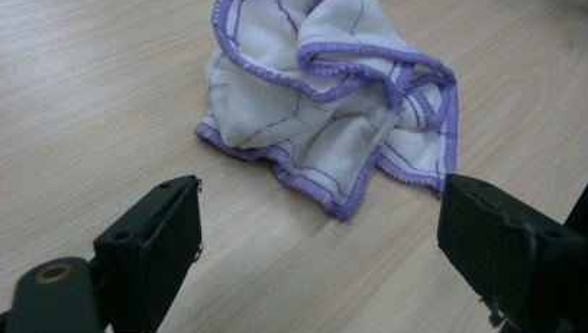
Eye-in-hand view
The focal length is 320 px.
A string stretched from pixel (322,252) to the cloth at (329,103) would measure 0.063 m.
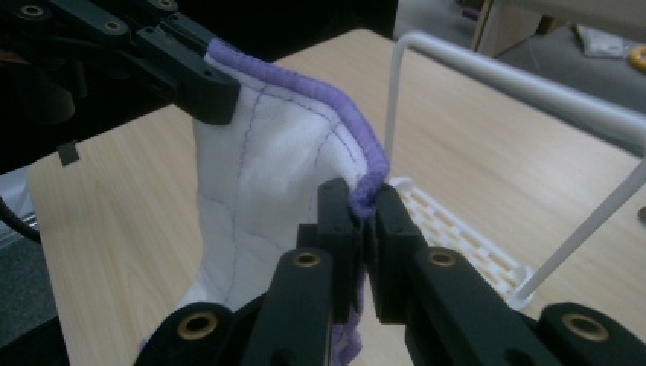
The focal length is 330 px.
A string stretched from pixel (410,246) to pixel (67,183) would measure 0.476 m.
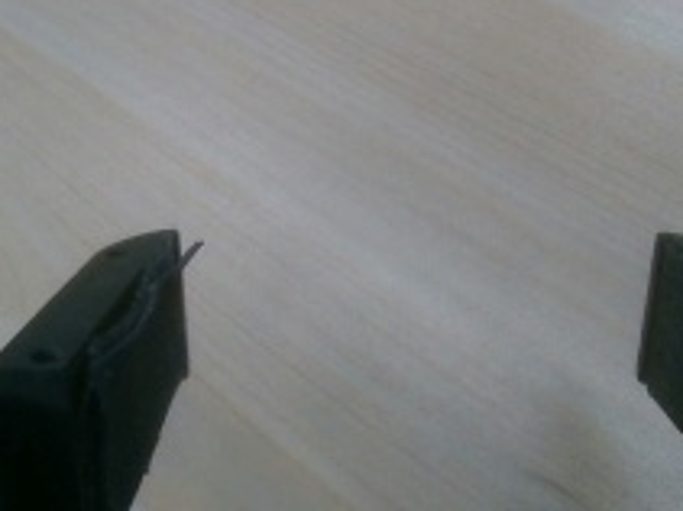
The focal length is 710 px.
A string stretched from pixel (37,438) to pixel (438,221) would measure 0.094 m.
